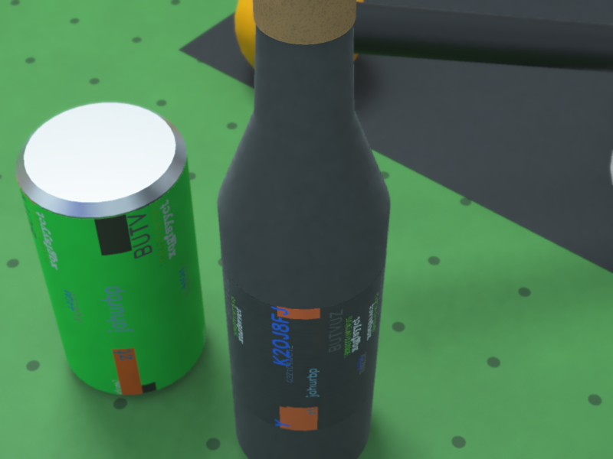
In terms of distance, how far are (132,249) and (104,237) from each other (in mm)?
13

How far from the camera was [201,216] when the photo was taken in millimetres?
538

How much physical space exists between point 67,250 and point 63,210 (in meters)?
0.02

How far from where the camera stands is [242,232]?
1.092ft

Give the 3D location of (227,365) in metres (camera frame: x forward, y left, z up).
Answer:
(0.471, 0.037, -0.063)

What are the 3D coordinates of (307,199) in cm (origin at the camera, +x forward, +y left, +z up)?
(31.9, 0.0, 1.0)

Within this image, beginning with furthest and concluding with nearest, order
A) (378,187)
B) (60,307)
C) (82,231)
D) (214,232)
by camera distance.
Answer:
(214,232) > (60,307) > (82,231) > (378,187)

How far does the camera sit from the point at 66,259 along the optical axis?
1.286 feet

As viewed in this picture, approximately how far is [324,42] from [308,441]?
7.21 inches

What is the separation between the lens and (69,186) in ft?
1.24

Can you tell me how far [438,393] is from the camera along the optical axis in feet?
1.51

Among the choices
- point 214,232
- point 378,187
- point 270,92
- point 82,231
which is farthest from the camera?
point 214,232

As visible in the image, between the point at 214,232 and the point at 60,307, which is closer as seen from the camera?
the point at 60,307

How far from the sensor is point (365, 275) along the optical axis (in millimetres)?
346

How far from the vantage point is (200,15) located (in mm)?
668

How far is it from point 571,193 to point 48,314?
283 millimetres

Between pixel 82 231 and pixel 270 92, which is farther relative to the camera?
pixel 82 231

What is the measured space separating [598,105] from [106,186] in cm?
34.2

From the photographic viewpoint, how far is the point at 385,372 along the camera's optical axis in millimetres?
468

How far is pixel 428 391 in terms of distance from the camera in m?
0.46

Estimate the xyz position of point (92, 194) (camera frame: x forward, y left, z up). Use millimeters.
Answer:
(374, 79, 13)

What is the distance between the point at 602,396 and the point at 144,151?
234 millimetres
